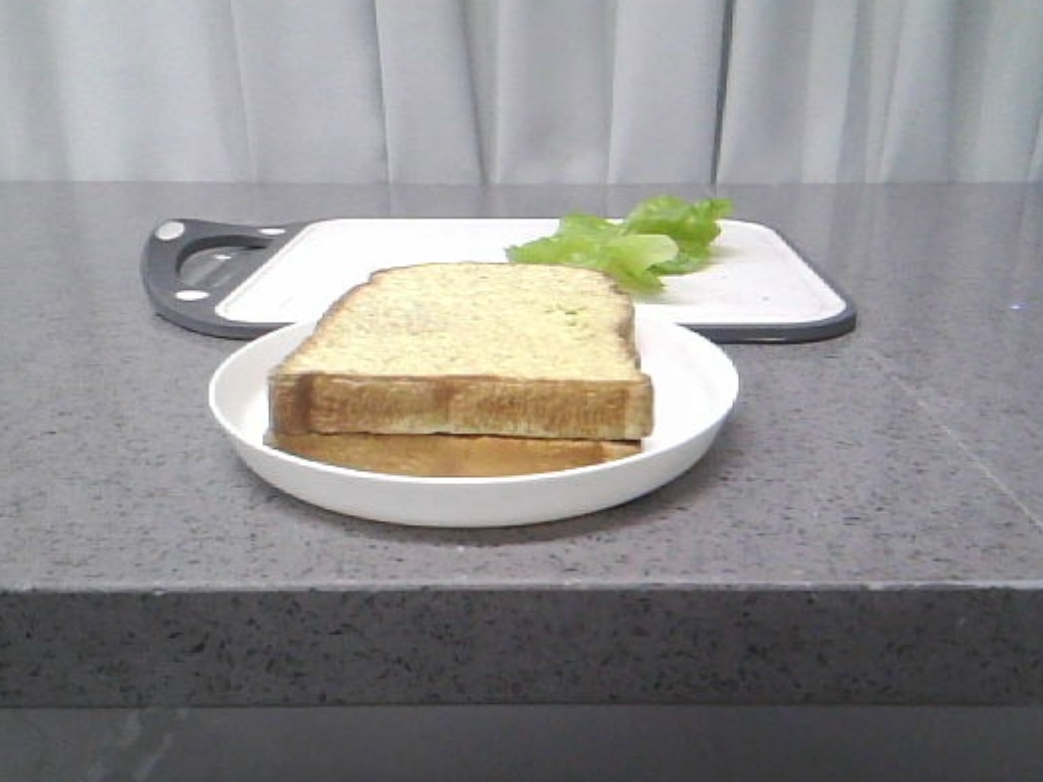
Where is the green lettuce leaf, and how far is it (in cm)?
(675, 233), 53.7 cm
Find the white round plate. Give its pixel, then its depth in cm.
(693, 387), 37.2 cm
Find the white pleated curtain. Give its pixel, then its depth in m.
(0, 78), 0.819 m
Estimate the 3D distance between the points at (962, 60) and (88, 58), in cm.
75.1
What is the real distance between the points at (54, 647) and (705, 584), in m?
0.18
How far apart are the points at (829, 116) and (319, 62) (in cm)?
43.4
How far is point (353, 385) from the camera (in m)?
0.29
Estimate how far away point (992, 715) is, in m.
0.30
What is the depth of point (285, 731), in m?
0.30
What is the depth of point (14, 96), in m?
0.82
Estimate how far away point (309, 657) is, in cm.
26.7
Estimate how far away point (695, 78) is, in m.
0.81
